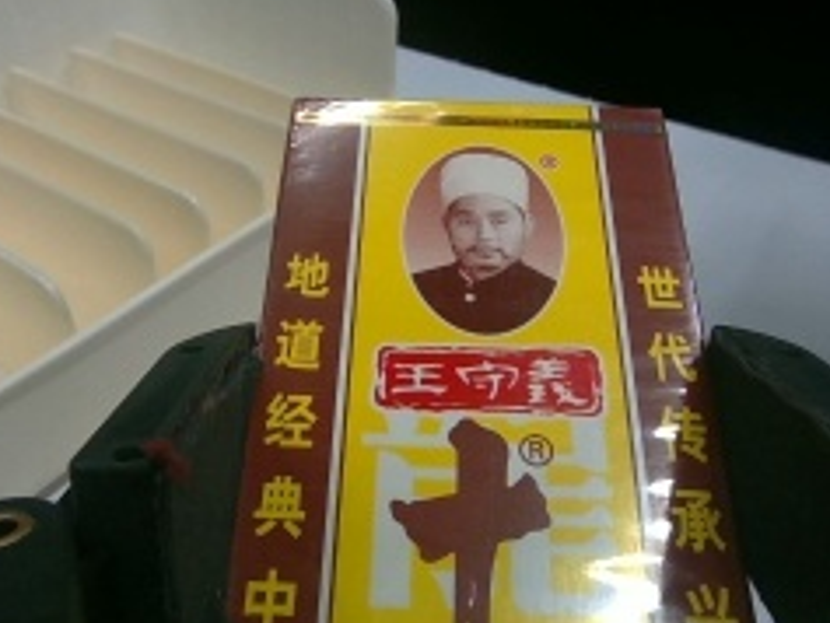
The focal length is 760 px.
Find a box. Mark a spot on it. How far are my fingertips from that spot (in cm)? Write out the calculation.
Where the fingertips would meet: at (474, 408), depth ≈ 11.4 cm
Box: at (488, 593), depth ≈ 7.5 cm
Forward = object depth − fingertip depth = 7.5 − 11.4 = -3.9 cm
Right of the fingertips ≈ -0.2 cm
Down from the fingertips ≈ 1.6 cm
Total distance = √(forward² + right² + down²) = √((-3.9)² + (-0.2)² + 1.6²) = 4.2 cm
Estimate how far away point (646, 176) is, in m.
0.104
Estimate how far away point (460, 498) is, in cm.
8.0
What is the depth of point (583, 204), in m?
0.101
